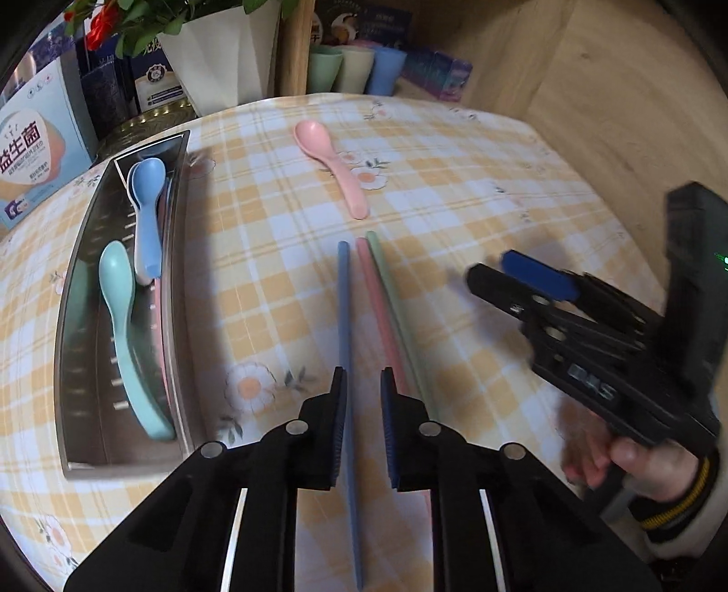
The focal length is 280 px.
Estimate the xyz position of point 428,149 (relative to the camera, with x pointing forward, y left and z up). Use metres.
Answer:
(0.299, -0.081, 0.187)

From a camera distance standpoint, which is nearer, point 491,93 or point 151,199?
point 151,199

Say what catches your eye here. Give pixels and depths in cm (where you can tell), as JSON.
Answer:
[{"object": "green spoon", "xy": [125, 337], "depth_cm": 12.0}, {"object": "steel tray", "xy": [82, 364]}, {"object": "blue spoon", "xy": [148, 214], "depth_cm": 16.0}, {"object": "pink spoon", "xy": [350, 187], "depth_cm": 21.2}, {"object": "wooden wall", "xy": [637, 114]}]

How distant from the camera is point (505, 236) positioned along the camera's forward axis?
0.786 ft

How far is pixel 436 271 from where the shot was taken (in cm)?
20.3

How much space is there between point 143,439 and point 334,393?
12.9 centimetres

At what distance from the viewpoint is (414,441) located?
0.244 feet

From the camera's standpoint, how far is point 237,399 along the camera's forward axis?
138 millimetres

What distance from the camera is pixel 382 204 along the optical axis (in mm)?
231

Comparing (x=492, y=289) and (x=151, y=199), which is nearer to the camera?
(x=492, y=289)

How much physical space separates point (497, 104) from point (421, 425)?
25.22 inches

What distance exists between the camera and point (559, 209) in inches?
11.93

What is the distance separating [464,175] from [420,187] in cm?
7.5

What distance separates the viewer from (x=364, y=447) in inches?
5.39

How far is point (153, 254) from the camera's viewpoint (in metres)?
0.150

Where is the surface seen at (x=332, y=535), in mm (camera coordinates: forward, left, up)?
(109, 15, -122)

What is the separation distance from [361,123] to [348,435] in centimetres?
34.9

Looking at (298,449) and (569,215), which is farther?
(569,215)
